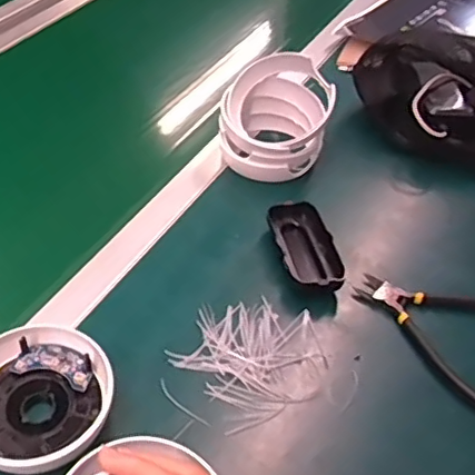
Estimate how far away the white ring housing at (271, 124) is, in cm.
70.5
